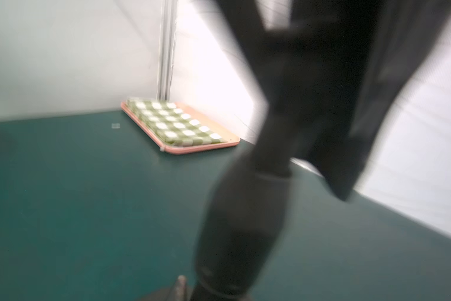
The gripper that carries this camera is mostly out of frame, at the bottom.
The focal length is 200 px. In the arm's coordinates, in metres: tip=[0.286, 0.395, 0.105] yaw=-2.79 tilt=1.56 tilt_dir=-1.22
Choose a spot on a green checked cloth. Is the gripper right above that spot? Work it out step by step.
Green checked cloth: pixel (178, 129)
Spot straight below the gripper: below the image
Offset right in the image ≈ -0.052 m
Offset up in the image ≈ 0.436 m
Image right, in the arm's axes = (cos(yaw), sin(yaw)) = (cos(-2.79), sin(-2.79)) = (-0.939, -0.344)
Image up, in the arm's axes = (-sin(yaw), cos(yaw)) = (0.344, -0.939)
Move = offset right × image right + offset up × image up = -0.052 × (-0.939, -0.344) + 0.436 × (0.344, -0.939) = (0.199, -0.392) m
Target = tip + move = (0.286, 0.395) + (0.199, -0.392) = (0.485, 0.003) m
Distance to move = √(0.199² + (-0.392)²) = 0.440 m
Lined up (within 0.02 m)? 0.440 ≥ 0.02, so no
